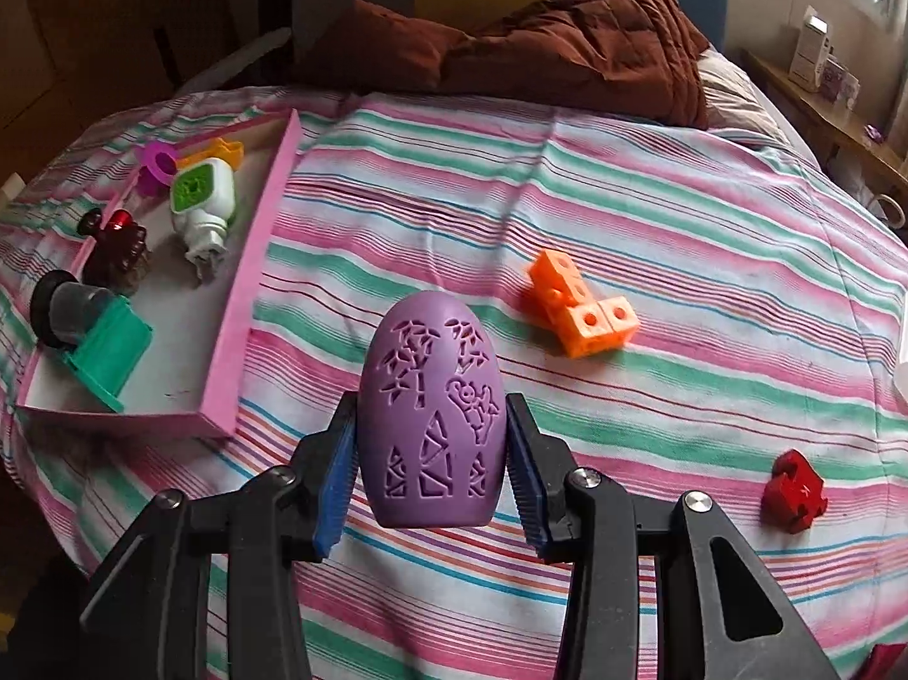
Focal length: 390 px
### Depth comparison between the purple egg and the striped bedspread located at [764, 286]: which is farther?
the striped bedspread

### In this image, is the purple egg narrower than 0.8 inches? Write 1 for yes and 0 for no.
0

